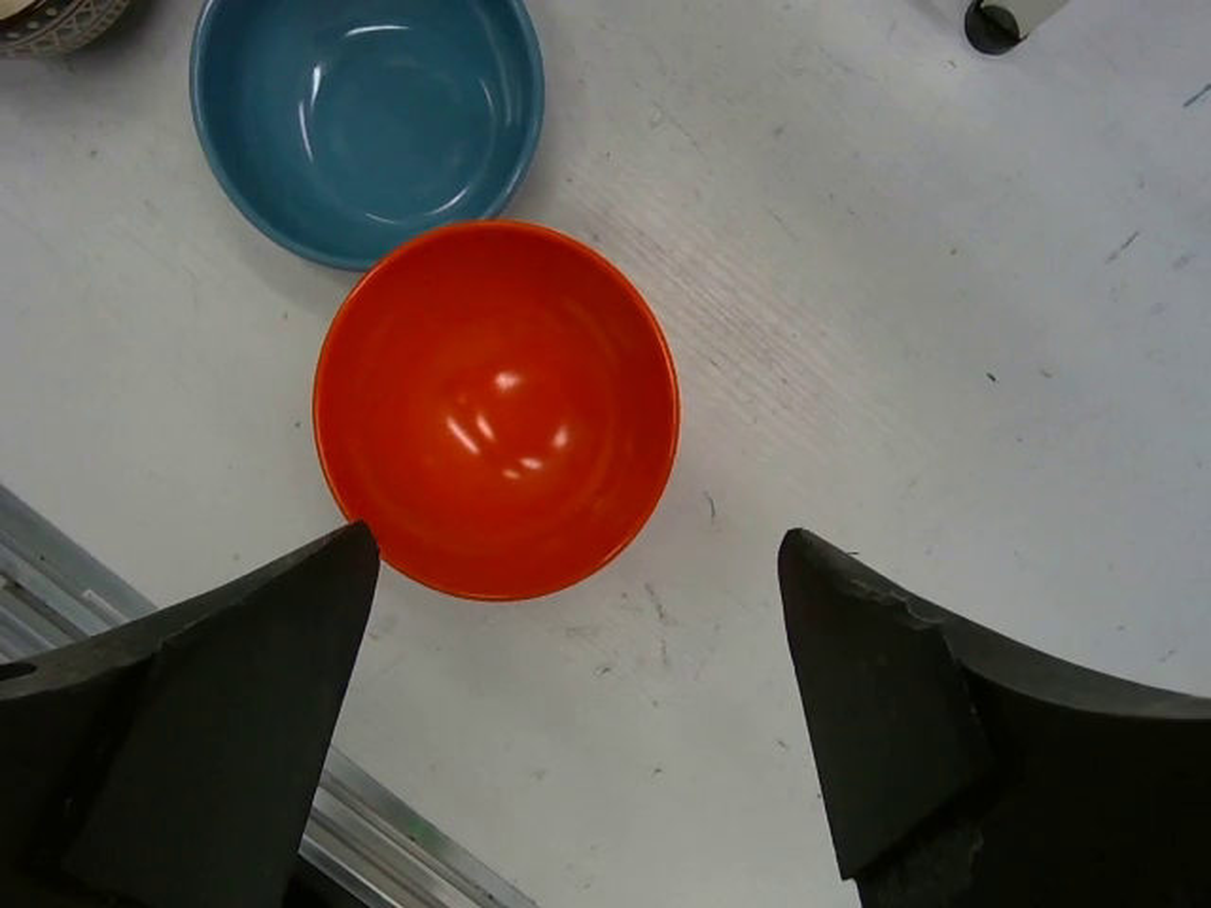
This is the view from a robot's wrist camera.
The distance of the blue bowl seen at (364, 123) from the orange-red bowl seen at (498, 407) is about 0.121 metres.
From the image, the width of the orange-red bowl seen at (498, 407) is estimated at 0.113 metres.
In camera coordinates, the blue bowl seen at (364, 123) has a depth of 0.276 metres.
